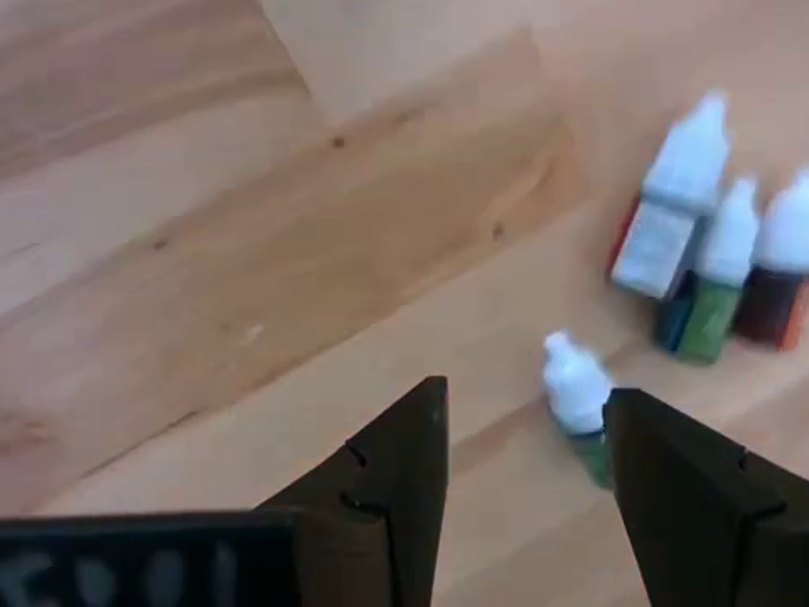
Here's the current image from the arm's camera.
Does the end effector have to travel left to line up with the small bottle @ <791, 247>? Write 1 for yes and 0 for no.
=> 0
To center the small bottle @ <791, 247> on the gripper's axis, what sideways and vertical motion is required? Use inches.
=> 2.7 to the right and 0.9 up
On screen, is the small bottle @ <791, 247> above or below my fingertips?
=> above
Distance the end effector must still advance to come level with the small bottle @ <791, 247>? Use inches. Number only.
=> 1.6
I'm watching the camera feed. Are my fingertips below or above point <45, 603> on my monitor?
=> above
